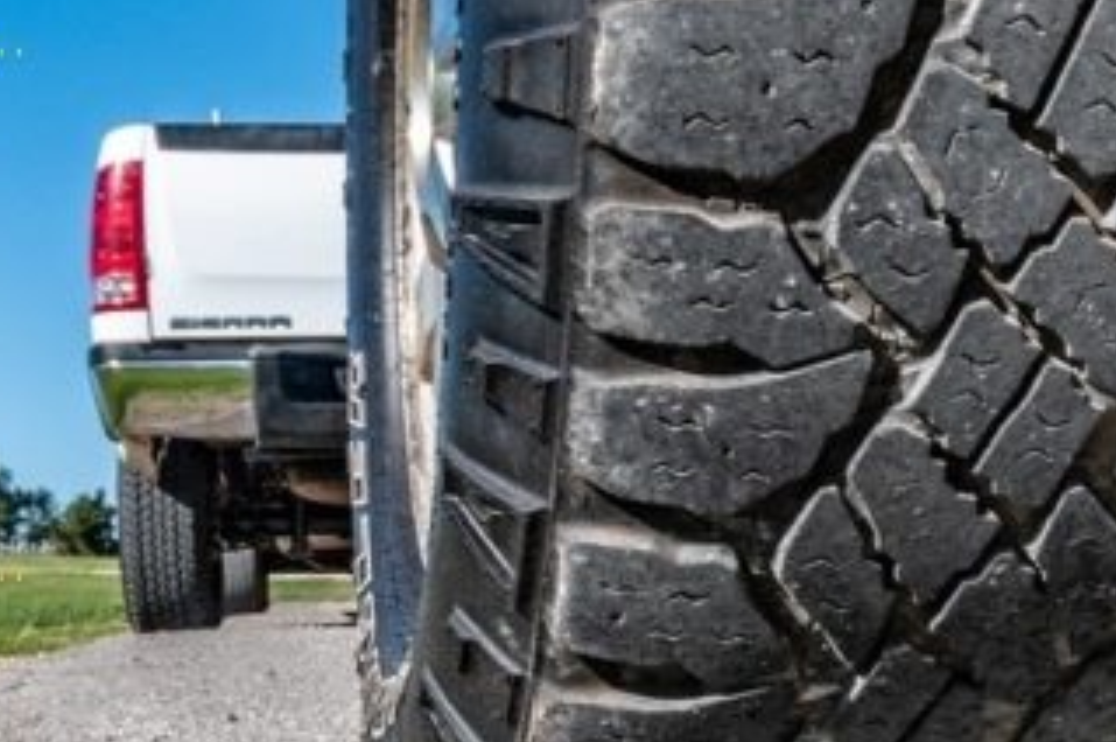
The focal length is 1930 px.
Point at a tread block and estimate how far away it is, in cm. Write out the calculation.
Pixel: (750, 64)
Edges: (596, 120), (914, 8)
Apparent span = √((914 - 596)² + (120 - 8)²) = 337 px
Actual span ≈ 6.8 cm
Distance from the camera = focal length × actual span / apparent span = 1930 × 6.8 / 337 = 38.9 cm
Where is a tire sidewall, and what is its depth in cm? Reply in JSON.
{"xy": [376, 29], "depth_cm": 71.5}
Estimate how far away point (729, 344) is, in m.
0.403
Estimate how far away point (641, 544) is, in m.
0.418
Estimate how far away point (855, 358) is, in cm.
40.3
